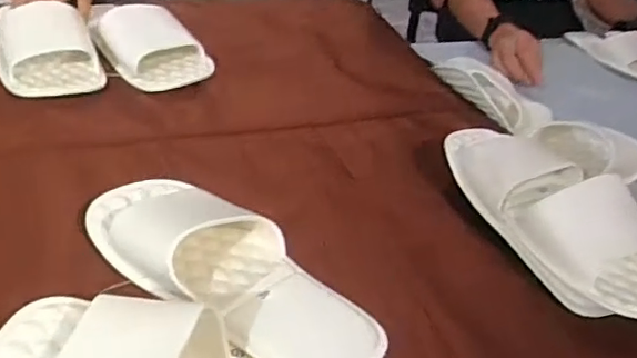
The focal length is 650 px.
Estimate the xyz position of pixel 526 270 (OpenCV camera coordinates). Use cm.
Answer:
(17.7, 7.8, 55.3)

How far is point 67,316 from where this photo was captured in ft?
1.42

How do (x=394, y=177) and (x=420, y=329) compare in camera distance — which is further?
(x=394, y=177)

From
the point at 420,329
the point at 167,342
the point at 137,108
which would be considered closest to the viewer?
the point at 167,342

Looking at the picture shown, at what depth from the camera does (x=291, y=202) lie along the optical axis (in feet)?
2.06

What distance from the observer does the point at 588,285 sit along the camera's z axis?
50.8cm

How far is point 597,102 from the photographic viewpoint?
57.30 inches

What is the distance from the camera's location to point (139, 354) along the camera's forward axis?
369 millimetres

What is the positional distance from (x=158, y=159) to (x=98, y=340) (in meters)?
0.28

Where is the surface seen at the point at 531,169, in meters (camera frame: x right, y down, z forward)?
(0.199, -0.009, 0.613)

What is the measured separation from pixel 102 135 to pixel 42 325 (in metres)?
0.28

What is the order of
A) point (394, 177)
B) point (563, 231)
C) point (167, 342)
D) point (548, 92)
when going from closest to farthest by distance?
1. point (167, 342)
2. point (563, 231)
3. point (394, 177)
4. point (548, 92)

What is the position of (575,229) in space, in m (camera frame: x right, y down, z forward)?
(0.214, 0.042, 0.543)

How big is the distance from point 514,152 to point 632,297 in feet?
0.61

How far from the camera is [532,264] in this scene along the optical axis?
55.2cm

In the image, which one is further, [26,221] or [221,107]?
[221,107]

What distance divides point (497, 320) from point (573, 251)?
0.311ft

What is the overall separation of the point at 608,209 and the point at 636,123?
2.950 ft

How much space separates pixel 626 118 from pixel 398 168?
91.5 centimetres

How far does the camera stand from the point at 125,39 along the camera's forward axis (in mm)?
753

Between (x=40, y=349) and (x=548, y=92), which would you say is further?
(x=548, y=92)

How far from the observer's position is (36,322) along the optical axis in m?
0.42

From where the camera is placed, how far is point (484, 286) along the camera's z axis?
20.69 inches
